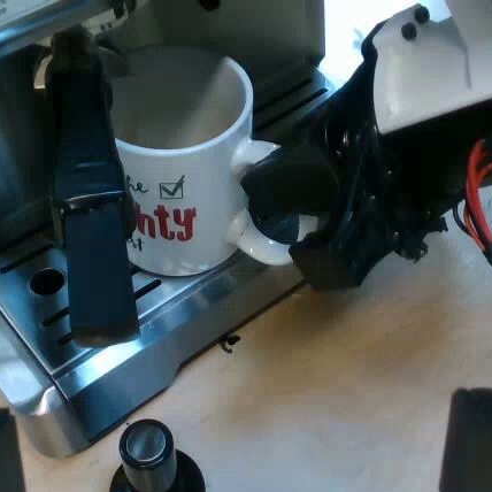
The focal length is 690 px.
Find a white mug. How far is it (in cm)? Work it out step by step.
Pixel: (183, 106)
Opposite edges: (185, 47), (210, 268)
Span in pixels = √((210 − 185)² + (268 − 47)²) = 222 px
Real span ≈ 11.4 cm
Distance = focal length × real span / span in pixels = 690 × 11.4 / 222 = 35.4 cm
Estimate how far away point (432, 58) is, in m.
0.235
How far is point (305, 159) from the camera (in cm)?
26.4
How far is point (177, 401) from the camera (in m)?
0.401
